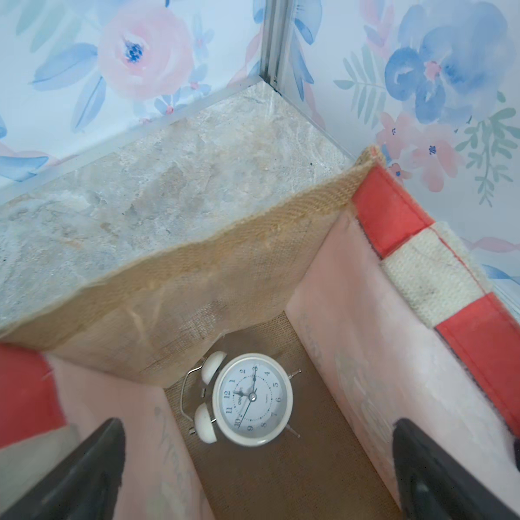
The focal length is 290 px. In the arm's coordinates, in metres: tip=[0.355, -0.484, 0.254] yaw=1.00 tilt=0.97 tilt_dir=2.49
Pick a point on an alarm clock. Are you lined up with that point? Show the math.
Alarm clock: at (253, 398)
Going straight down, the gripper lands at: (240, 431)
Error right in the image ~ 0.011 m
Error up in the image ~ 0.025 m
Image right, in the arm's axes = (cos(yaw), sin(yaw)) = (cos(1.00), sin(1.00)) = (0.540, 0.841)
Image up, in the arm's axes = (-sin(yaw), cos(yaw)) = (-0.841, 0.540)
Move = error right * image right + error up * image up = 0.011 * (0.540, 0.841) + 0.025 * (-0.841, 0.540) = (-0.015, 0.023) m
New position = tip + move = (0.355, -0.484) + (-0.015, 0.023) = (0.340, -0.461) m
Distance to move = sqrt((-0.015)**2 + 0.023**2) = 0.027 m
Lined up (within 0.02 m)? 0.027 >= 0.02, so no
